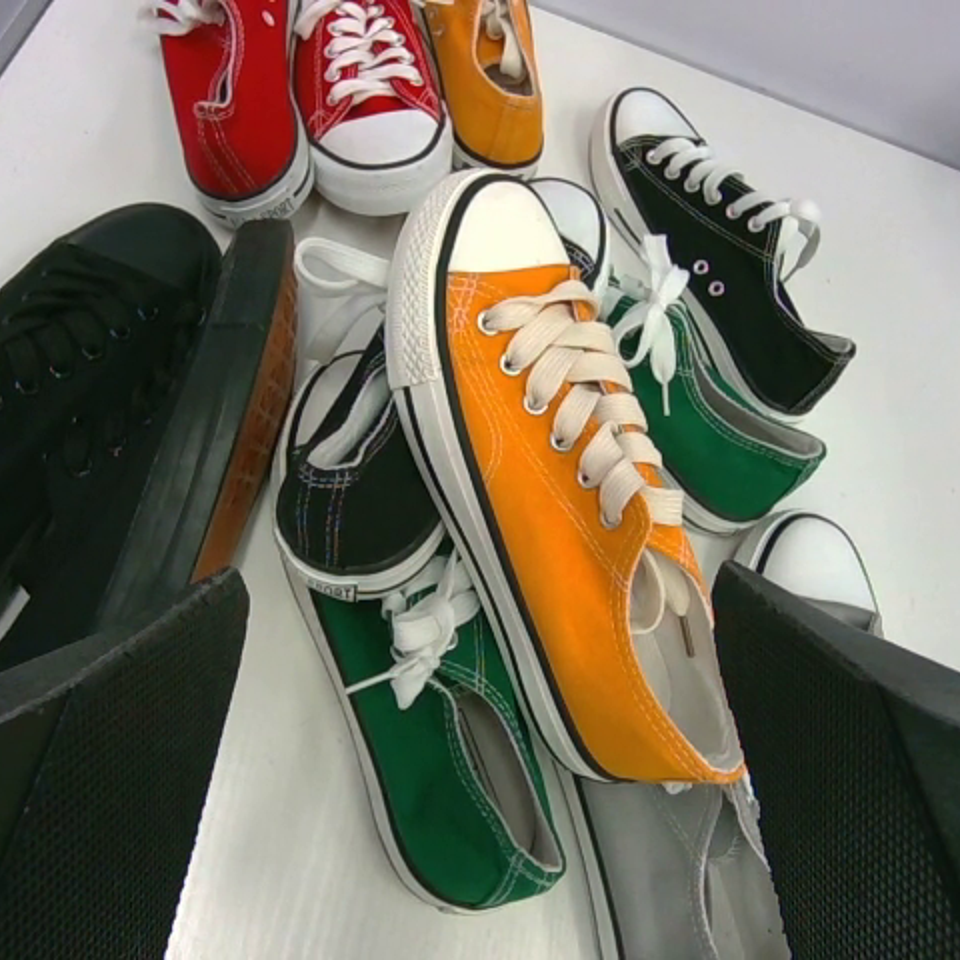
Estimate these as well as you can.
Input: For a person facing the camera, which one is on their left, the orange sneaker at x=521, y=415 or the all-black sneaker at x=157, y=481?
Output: the orange sneaker
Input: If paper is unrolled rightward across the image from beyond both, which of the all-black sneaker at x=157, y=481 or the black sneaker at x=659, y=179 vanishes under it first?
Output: the all-black sneaker
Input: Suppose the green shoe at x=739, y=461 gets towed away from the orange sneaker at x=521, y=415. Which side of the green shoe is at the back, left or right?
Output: left
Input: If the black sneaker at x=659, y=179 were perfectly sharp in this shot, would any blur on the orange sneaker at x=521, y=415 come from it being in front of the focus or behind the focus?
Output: in front of the focus
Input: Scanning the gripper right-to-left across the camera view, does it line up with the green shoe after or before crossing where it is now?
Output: before
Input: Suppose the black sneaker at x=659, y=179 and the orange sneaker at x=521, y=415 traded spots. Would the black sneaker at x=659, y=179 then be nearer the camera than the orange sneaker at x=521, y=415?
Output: yes
